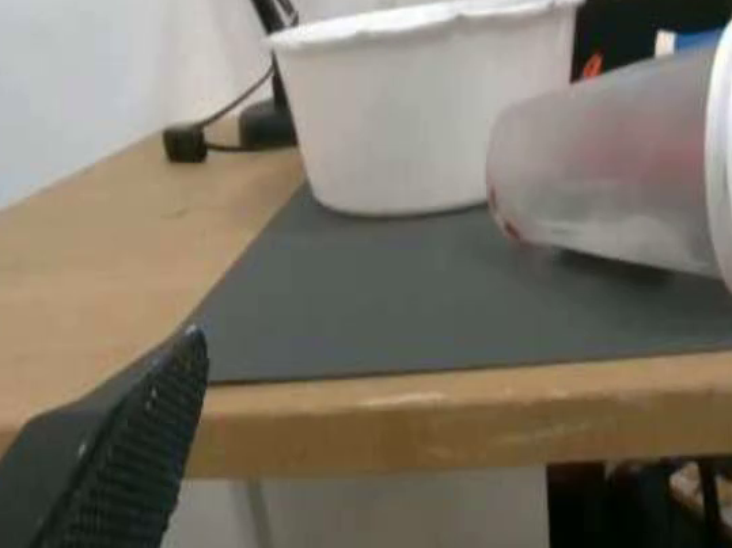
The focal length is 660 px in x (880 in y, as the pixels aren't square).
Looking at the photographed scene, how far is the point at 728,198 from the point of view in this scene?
0.231 metres

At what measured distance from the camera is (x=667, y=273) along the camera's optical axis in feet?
0.984

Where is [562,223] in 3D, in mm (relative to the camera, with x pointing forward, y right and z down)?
(313, 96, -18)

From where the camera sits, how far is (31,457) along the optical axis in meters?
0.084

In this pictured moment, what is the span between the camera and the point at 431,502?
1050 mm

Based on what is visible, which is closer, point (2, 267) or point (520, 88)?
point (520, 88)

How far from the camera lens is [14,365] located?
345 mm

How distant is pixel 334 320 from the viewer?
0.319m

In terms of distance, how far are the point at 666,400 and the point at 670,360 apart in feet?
0.059

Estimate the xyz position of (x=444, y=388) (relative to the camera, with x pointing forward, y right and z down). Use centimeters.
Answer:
(25.9, 3.2, 3.4)

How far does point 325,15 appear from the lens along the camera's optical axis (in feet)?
2.776

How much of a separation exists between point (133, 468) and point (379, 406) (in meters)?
0.173

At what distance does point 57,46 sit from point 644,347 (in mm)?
899

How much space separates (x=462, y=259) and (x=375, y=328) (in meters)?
0.074

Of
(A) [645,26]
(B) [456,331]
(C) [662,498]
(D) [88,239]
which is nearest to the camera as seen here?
(B) [456,331]

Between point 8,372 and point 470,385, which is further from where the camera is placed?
point 8,372

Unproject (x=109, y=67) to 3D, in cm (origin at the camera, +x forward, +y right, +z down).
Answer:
(92.6, -34.7, -21.2)

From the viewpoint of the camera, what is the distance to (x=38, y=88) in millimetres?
955

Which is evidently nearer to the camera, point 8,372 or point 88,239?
point 8,372

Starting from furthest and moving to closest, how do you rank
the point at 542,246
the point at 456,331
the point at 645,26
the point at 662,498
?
the point at 662,498 → the point at 645,26 → the point at 542,246 → the point at 456,331

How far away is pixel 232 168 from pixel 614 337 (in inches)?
17.36

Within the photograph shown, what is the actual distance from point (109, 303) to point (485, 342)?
9.04 inches

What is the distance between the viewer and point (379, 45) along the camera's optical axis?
381 mm
